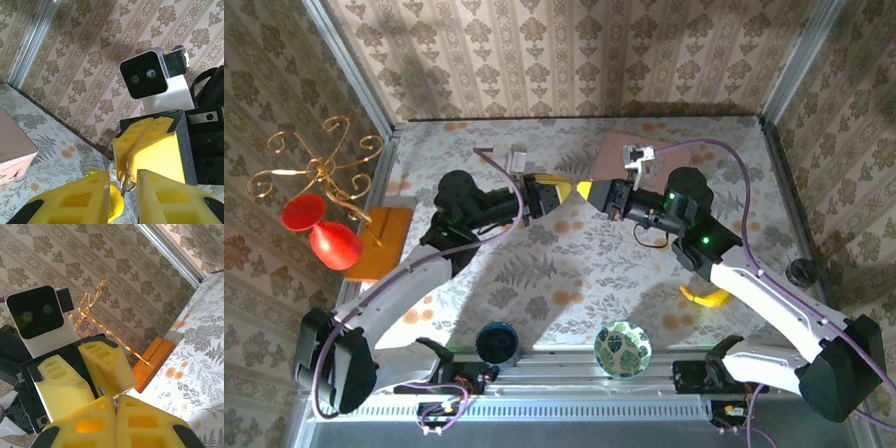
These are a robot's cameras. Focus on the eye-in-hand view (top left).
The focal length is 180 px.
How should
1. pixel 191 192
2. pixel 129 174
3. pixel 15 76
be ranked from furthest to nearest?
pixel 15 76 → pixel 129 174 → pixel 191 192

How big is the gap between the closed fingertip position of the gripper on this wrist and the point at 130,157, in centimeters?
1.8

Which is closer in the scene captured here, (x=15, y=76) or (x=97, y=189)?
(x=97, y=189)

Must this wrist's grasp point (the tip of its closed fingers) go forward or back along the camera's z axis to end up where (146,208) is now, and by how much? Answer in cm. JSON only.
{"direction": "back", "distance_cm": 3.5}

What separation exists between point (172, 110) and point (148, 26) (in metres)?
0.581

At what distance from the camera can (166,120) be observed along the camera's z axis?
14.5cm

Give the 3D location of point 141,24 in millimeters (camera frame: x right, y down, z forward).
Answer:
(108, -318, 653)

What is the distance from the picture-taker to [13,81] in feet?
2.673

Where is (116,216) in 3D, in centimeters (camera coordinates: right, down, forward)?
(1.0, 26.9, 46.5)

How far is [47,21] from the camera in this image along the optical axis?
0.732 meters

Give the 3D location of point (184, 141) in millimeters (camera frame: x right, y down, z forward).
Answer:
(52, 21, 128)

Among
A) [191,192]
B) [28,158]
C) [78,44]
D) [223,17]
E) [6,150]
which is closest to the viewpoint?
[191,192]

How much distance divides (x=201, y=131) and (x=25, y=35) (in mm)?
778

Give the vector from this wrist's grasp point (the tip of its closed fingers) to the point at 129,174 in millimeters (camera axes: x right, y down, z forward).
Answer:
(4, 2, 13)

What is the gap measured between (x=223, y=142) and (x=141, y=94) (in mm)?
87

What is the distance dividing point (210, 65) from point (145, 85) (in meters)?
0.561

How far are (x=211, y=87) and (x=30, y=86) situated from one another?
0.789 meters

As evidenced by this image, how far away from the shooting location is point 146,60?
17.1 centimetres

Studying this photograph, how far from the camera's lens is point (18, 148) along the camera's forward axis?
41.6 cm

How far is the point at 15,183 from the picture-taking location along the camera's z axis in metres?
0.439

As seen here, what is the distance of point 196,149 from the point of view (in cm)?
15.9

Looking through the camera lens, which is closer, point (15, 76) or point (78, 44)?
point (78, 44)

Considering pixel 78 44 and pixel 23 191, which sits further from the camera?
pixel 78 44

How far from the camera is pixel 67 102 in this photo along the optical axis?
79.9 cm

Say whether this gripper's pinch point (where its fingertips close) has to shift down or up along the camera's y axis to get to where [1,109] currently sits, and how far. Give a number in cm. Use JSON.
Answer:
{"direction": "up", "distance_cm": 4.0}

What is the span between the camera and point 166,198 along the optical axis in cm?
7.1

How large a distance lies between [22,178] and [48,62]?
0.494 meters
